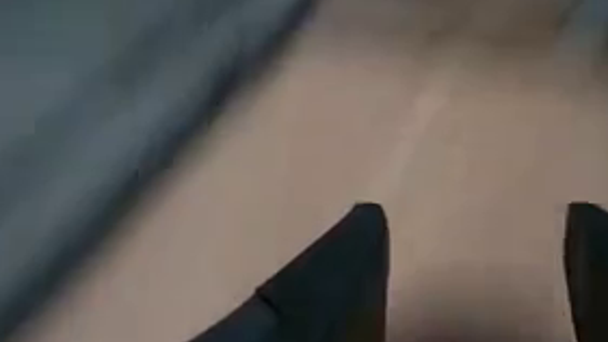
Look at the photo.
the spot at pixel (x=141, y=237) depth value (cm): 57.9
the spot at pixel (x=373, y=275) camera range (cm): 8.6
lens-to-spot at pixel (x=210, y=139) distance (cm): 65.0
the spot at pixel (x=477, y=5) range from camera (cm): 73.9
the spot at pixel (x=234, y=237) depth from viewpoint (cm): 56.2
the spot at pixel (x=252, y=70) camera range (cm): 71.1
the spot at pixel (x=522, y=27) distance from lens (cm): 69.9
